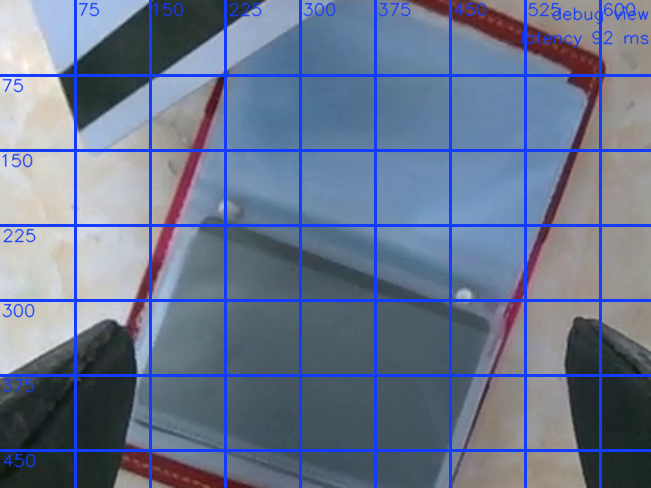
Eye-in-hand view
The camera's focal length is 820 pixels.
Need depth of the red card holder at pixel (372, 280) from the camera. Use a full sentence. The range from the camera to the red card holder at pixel (372, 280) is 8.9 inches.
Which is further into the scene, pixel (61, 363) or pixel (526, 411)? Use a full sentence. Given pixel (61, 363) and pixel (526, 411), the farther one from the lens is pixel (526, 411).
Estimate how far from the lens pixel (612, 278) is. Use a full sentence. From the viewpoint of this photo, pixel (612, 278) is 9.5 inches away.
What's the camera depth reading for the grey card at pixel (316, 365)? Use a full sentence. The grey card at pixel (316, 365) is at a depth of 8.9 inches.
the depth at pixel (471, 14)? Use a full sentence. The distance between the lens and pixel (471, 14) is 9.2 inches.
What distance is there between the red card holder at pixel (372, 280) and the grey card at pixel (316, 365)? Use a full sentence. The segment joining the red card holder at pixel (372, 280) and the grey card at pixel (316, 365) has a length of 1.1 inches.
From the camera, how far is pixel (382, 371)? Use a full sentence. The estimated depth of pixel (382, 371) from the camera is 8.9 inches.
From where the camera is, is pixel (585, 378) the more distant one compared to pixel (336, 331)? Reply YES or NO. NO
